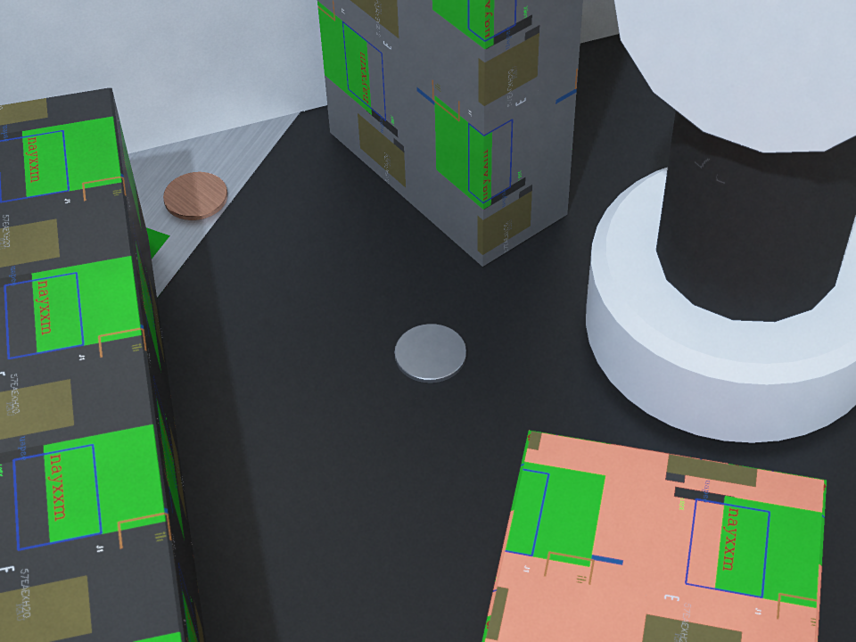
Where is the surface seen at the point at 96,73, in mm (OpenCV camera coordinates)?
(-108, -81, 474)

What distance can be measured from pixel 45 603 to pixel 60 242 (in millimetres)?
109

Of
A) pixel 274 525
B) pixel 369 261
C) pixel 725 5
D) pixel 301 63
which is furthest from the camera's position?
pixel 301 63

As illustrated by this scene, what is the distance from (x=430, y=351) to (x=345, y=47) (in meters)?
0.104

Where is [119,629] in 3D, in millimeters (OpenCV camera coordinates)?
(-66, 66, 310)

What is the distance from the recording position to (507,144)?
1.416 ft

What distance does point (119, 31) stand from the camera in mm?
465

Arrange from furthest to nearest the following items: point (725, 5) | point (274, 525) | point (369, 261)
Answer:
point (369, 261)
point (274, 525)
point (725, 5)

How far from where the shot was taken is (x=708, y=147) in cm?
36.6

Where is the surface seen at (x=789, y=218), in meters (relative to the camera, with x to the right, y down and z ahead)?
(0.093, -0.026, 0.371)

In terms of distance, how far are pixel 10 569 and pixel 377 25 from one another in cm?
20.3

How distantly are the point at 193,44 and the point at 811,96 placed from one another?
23.0 centimetres

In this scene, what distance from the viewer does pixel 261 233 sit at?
1.565 ft

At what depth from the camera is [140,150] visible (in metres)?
0.503

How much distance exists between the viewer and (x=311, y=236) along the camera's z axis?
0.475 meters

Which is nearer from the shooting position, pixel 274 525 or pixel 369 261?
pixel 274 525

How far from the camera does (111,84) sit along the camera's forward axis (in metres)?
0.479

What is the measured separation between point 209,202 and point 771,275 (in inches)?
7.58

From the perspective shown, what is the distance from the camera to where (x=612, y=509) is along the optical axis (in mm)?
367

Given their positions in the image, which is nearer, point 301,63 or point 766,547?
point 766,547

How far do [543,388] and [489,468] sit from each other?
3.3 cm

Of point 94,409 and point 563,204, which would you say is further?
point 563,204

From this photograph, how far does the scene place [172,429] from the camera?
409mm
